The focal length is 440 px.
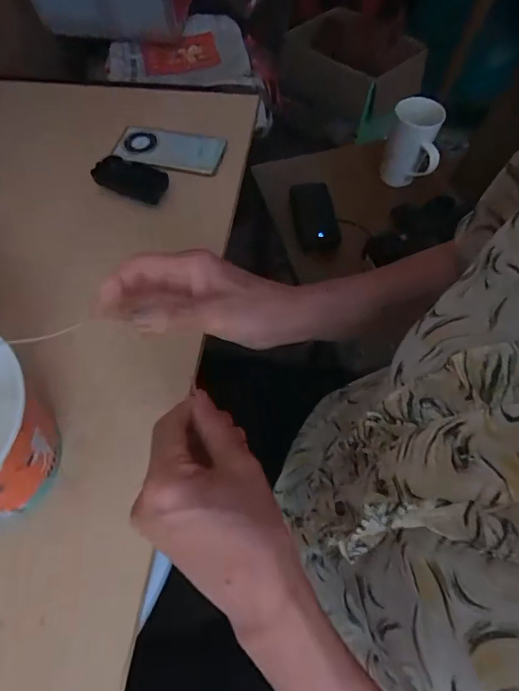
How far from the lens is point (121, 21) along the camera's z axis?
1023 mm

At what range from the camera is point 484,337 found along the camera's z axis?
246 mm

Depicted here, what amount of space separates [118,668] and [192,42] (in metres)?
1.247

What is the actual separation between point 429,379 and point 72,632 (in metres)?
0.357

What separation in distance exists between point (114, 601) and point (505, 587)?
0.329m

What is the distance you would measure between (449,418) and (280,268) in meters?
0.815

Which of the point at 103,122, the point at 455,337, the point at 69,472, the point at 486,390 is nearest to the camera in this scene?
the point at 486,390

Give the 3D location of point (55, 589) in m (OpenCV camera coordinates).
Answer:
(-0.180, 0.214, 0.375)

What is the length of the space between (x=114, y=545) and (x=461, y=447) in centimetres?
32.2

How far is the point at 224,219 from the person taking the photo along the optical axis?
0.838 m

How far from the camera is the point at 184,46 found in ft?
3.463

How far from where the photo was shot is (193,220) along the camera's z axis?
0.826 m

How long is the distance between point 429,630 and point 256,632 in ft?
0.265

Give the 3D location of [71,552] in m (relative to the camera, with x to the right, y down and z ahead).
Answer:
(-0.172, 0.187, 0.387)

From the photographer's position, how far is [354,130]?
5.340ft

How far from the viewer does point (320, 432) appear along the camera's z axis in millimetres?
457

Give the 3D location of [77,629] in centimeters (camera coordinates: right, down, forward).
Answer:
(-15.8, 24.3, 36.8)

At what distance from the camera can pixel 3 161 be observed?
2.332 ft

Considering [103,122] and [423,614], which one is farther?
[103,122]

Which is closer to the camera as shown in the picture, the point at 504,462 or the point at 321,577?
the point at 504,462

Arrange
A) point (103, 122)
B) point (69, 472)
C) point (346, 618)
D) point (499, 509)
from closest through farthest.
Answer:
point (499, 509) → point (346, 618) → point (69, 472) → point (103, 122)

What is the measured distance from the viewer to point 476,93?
1.509m

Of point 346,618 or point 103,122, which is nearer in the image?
point 346,618
